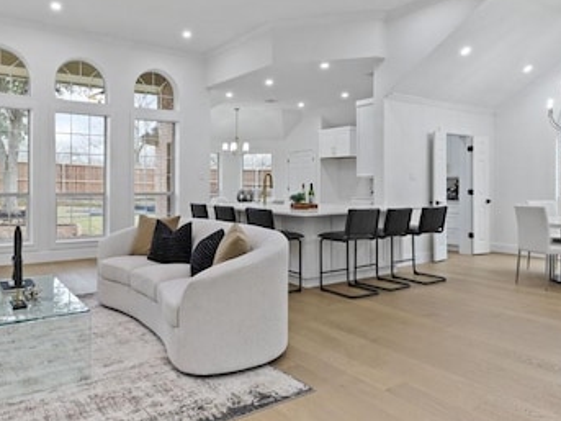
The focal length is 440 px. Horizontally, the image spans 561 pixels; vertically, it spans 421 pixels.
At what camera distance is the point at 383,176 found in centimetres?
676

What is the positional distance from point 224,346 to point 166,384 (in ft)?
1.37

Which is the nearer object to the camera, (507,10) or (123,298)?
(123,298)

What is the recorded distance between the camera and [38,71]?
19.3 feet

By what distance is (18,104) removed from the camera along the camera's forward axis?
575 centimetres

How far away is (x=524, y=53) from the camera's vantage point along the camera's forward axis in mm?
7408

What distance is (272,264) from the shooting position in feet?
9.69

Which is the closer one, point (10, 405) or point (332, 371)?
point (10, 405)

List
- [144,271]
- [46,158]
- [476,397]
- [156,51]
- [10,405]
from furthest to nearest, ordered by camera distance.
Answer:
[156,51], [46,158], [144,271], [476,397], [10,405]

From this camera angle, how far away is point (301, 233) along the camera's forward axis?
17.6ft

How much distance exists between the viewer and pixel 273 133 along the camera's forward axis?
1172cm

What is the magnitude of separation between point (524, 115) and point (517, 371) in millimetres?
6338

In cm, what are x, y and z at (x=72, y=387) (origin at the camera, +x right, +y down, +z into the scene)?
(-123, 104, 250)

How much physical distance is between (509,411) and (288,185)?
29.9 feet

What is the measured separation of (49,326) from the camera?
2570 millimetres

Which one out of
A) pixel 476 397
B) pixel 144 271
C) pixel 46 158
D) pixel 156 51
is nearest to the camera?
pixel 476 397

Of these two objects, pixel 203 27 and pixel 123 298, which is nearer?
pixel 123 298

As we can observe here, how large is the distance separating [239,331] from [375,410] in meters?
0.85

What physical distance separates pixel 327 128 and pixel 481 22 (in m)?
4.77

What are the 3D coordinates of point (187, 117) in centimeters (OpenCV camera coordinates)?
(-169, -167, 764)

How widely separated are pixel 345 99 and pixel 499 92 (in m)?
2.52

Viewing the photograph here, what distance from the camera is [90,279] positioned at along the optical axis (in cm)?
517

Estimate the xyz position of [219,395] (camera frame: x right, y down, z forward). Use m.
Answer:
(-0.36, 1.04, 2.56)
